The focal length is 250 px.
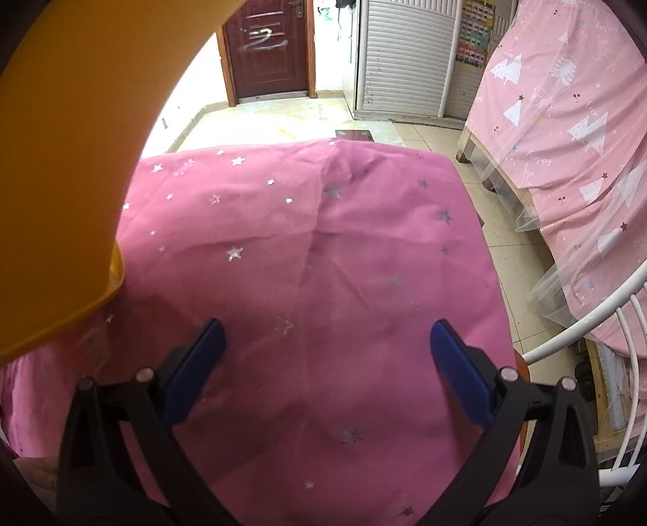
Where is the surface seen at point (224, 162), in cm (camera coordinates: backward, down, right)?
(-18.8, -7.8, -8.8)

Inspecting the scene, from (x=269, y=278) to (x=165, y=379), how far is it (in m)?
0.07

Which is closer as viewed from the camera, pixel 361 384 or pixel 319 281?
pixel 361 384

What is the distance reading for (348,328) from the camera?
0.367 ft

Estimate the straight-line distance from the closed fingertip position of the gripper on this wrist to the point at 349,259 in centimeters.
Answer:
3.6

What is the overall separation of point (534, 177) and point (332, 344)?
4.226 feet

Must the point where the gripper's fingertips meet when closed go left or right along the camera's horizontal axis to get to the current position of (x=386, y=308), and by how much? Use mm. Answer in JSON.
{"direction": "right", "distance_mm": 27}

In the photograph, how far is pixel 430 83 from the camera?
58.51 inches

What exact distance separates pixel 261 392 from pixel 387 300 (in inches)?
2.90

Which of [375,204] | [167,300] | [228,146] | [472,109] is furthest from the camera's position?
[472,109]

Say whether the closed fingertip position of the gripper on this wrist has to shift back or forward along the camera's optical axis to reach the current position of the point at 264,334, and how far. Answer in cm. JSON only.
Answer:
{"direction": "back", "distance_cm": 2.0}

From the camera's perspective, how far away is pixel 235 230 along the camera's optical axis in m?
0.15

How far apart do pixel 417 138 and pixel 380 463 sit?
1.95 m

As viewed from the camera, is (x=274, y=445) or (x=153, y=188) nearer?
(x=274, y=445)

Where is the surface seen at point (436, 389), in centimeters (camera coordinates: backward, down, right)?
(-9.4, 6.0, 4.9)

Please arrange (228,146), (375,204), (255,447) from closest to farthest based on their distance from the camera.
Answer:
(255,447)
(375,204)
(228,146)

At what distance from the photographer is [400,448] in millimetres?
79

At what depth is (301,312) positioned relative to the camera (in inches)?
4.58

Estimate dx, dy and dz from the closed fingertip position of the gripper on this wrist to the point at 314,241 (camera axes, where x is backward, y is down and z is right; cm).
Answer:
(-1.1, -4.4, -0.9)

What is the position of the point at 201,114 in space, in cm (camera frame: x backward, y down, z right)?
(-195.9, -140.8, -126.8)

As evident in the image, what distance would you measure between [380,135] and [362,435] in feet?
6.12

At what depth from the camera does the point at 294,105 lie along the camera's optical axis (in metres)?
1.99

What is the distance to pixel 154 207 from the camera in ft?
0.53

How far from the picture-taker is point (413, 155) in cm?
18.7

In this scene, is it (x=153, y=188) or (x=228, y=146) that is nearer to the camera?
(x=153, y=188)

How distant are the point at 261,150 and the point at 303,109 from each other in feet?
6.94

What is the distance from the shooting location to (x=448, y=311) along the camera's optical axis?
11.5 centimetres
